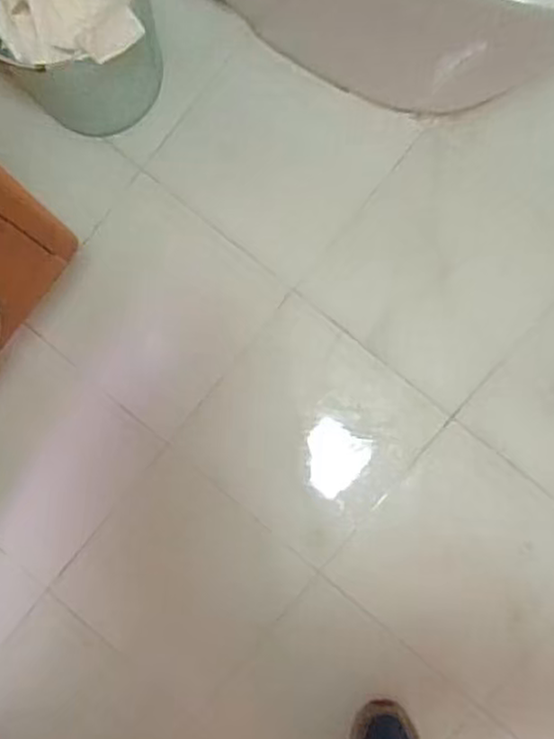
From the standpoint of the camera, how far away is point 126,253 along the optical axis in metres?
1.107

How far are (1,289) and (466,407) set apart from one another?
686mm

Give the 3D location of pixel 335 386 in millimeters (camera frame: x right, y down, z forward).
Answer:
(83, 27, 1070)

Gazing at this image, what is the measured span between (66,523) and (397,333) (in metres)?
0.589

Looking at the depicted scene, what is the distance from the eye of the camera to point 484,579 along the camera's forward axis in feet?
3.505

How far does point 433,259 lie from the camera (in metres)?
1.091

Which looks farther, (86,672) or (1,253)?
(86,672)

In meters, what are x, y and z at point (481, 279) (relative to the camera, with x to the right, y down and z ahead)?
(0.287, -0.125, 1.086)

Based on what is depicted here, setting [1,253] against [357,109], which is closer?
[1,253]

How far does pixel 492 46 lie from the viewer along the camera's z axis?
3.620 ft

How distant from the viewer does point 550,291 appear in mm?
1072

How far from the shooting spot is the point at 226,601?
1.087 m

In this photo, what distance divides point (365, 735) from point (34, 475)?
631 millimetres

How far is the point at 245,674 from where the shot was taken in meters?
1.074

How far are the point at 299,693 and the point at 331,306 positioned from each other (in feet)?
1.923

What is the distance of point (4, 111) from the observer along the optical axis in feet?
3.495

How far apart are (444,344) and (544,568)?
351 mm

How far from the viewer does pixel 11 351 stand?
108.5cm

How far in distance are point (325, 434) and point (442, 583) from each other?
28.0 cm

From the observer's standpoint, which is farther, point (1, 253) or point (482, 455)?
point (482, 455)

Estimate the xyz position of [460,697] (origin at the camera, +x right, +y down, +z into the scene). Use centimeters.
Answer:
(26.7, 48.3, 105.4)
